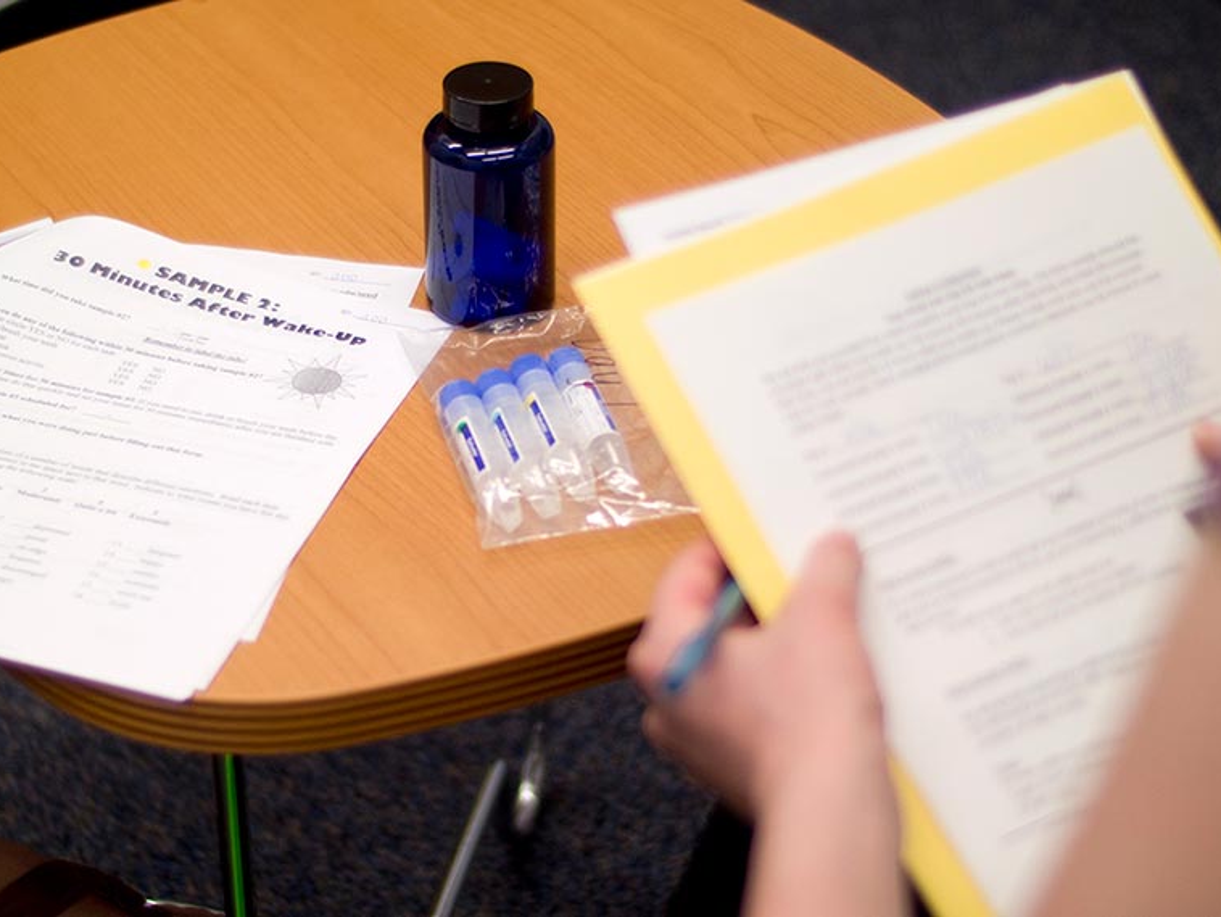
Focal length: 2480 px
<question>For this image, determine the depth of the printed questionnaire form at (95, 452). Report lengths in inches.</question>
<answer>Its depth is about 39.8 inches.</answer>
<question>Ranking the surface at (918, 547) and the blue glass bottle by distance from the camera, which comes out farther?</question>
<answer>The more distant is the blue glass bottle.</answer>
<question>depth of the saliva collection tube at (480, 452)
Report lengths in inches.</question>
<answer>That's 39.8 inches.</answer>
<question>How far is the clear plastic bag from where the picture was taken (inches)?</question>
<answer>I'd estimate 40.0 inches.</answer>
